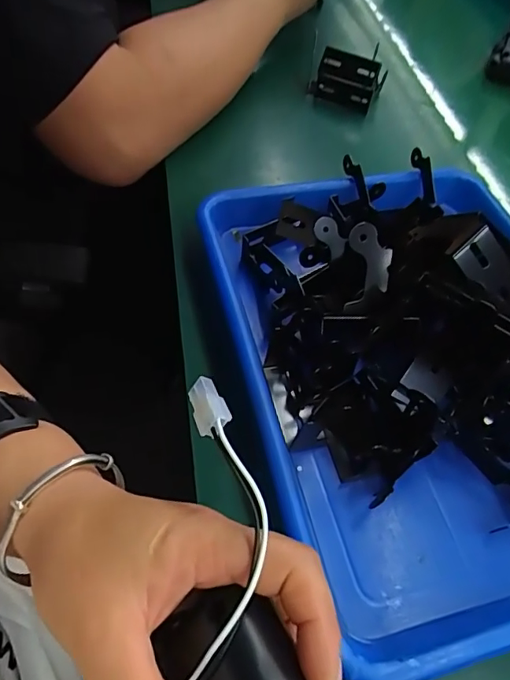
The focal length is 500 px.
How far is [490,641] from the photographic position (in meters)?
0.227

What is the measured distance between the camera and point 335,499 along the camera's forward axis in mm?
284

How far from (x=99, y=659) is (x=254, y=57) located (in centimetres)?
49.9

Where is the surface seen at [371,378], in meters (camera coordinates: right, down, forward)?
(0.070, 0.023, 0.302)

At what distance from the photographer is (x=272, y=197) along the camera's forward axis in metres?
0.393

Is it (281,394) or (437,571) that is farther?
(281,394)

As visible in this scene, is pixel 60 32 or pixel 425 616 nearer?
pixel 425 616

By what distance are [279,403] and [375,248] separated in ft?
0.470

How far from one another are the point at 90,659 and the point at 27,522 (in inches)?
2.47

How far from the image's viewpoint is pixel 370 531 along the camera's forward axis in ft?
0.899

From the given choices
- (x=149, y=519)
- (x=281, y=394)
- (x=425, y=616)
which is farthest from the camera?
(x=281, y=394)

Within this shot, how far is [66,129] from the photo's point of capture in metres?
0.391

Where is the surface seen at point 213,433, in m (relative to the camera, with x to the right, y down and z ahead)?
(-0.015, 0.035, 0.186)

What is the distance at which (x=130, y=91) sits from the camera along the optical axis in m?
0.363

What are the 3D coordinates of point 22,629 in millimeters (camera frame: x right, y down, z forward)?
(-127, 157, 273)

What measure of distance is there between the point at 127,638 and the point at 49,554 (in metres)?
0.044

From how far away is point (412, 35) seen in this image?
3.638 feet

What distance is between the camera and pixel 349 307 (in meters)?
0.289

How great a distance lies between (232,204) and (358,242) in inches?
5.64

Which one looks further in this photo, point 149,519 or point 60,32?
point 60,32

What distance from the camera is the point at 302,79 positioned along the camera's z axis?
532 mm

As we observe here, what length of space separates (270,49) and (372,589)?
0.536 metres

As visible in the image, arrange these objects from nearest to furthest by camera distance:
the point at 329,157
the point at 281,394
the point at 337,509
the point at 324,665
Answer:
1. the point at 324,665
2. the point at 337,509
3. the point at 281,394
4. the point at 329,157
